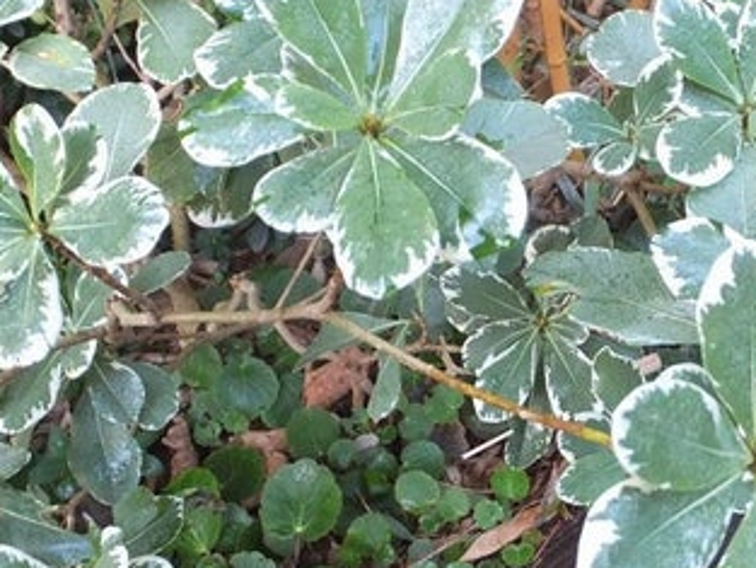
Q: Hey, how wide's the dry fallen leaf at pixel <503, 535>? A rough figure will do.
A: 0.01 metres wide.
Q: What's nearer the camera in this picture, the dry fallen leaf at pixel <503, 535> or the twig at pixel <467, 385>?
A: The twig is closest.
